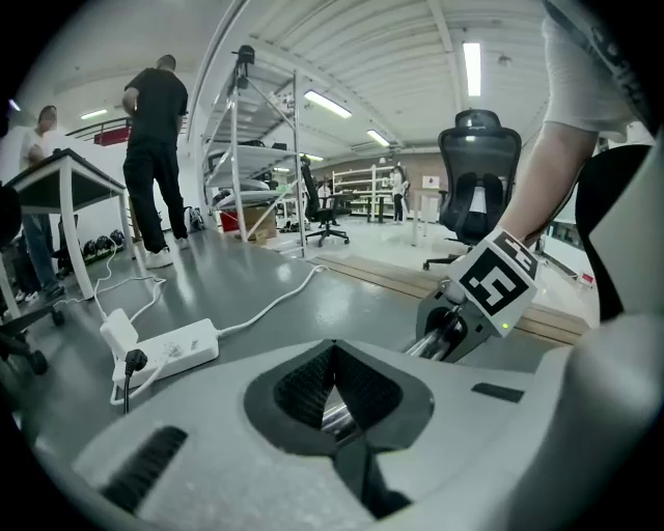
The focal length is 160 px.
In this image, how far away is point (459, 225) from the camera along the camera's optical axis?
2.748 ft

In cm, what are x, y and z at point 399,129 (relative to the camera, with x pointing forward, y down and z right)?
(351.6, -396.7, 198.3)

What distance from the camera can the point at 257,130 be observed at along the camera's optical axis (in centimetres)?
132.3

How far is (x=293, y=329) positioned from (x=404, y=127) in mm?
5517

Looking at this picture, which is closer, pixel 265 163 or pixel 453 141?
pixel 453 141

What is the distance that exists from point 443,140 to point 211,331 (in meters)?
1.410

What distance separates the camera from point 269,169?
1.606 metres

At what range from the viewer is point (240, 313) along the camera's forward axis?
313 mm

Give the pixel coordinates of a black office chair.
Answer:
(478, 172)

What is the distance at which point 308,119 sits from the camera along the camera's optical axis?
323.2 centimetres

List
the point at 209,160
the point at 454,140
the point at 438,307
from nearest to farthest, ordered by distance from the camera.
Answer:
the point at 438,307 → the point at 454,140 → the point at 209,160

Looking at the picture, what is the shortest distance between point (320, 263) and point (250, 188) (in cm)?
135.2

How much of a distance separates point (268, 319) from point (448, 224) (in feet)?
4.032

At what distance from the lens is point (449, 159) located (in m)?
0.773

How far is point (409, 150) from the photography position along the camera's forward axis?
430.4 centimetres

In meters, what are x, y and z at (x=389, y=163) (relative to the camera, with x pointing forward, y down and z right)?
(4.856, -3.623, 2.054)

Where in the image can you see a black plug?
(134, 361)

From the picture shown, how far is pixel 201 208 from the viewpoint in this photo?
2.169 m

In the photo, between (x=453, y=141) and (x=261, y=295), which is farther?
(x=453, y=141)
